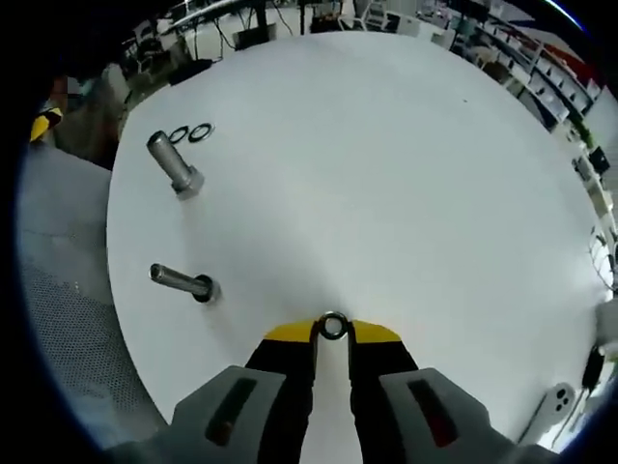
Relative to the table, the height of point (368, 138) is 0.000 meters.
